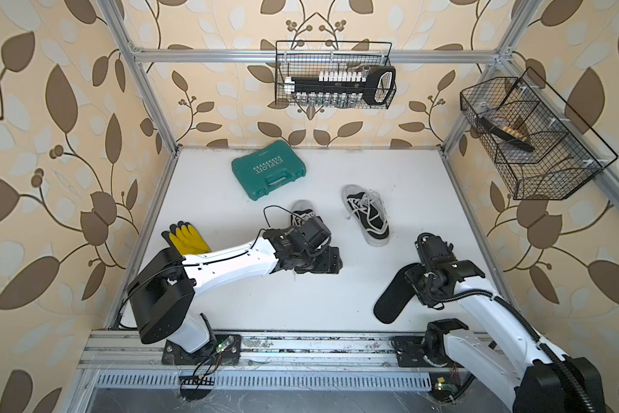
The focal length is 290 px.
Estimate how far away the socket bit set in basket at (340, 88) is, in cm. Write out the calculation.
Endpoints: (340, 71), (340, 105)
Actual size ≈ 10.7 cm
Size in pixels = 105 - 71 = 34 px
Distance from the camera = focal length · actual size / size in pixels = 290 · 10.7 / 34 = 91.3 cm
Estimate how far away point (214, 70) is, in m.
0.991
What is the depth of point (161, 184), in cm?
117.5
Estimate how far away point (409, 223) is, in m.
1.005
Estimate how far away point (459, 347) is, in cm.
60.1
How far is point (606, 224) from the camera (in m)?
0.642
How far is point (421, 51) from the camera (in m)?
0.933
